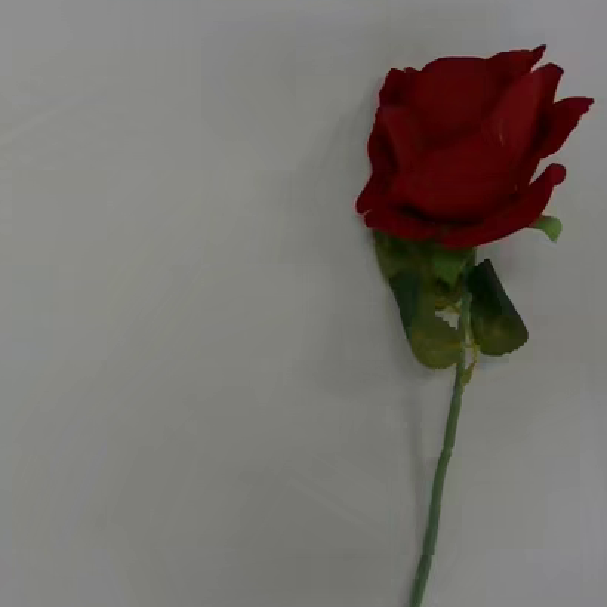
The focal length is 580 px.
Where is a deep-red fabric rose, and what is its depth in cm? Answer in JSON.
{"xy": [446, 150], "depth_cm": 21.4}
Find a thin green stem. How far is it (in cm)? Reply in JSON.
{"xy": [428, 542], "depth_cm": 31.5}
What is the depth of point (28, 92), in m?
0.232
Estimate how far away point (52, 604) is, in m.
0.275
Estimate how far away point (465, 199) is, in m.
0.225
